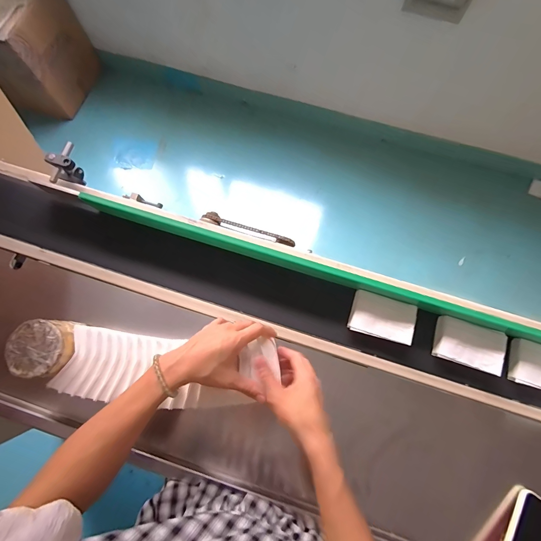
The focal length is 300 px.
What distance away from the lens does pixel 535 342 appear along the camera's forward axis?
0.496 m

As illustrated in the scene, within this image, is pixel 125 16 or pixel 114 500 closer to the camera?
pixel 114 500

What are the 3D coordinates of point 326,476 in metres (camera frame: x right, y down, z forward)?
(0.065, 0.239, 0.345)

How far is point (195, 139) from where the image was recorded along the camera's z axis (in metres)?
1.837

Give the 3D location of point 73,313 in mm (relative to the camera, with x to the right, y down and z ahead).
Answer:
(-571, 124, 856)

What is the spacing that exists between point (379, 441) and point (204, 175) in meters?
1.885

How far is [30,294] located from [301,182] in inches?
68.93

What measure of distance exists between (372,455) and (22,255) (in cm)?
72.4

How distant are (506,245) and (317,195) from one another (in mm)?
1189

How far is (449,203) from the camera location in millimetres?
1799

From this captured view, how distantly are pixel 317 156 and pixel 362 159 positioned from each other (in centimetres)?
29.2

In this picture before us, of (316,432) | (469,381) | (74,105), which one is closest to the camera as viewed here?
(316,432)

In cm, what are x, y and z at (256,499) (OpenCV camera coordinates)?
(-1.9, 30.9, 40.0)

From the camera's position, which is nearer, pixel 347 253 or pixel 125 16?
pixel 125 16

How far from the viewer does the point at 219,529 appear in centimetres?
32.1

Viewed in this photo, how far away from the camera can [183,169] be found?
1.927 meters

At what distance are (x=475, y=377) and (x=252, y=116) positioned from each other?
1801 millimetres

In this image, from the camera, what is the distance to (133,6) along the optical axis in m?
1.502

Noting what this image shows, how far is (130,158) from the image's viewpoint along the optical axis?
1637 mm

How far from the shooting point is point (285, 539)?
326 mm

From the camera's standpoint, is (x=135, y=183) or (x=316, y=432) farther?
(x=135, y=183)

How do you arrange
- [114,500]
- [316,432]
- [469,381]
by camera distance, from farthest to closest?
[469,381], [114,500], [316,432]

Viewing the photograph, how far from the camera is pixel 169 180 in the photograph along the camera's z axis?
194.1cm
